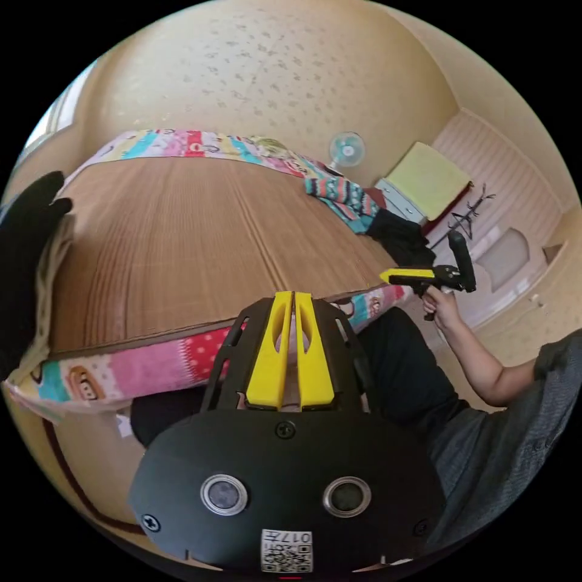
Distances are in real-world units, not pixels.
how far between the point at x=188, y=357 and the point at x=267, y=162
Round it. approx. 135 cm
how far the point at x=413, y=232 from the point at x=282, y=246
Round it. approx. 91 cm
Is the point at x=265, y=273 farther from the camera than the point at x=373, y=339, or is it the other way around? the point at x=373, y=339
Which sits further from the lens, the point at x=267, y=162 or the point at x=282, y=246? the point at x=267, y=162
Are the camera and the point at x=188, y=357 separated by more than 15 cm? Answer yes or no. yes
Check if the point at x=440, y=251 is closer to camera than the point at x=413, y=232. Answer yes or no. no
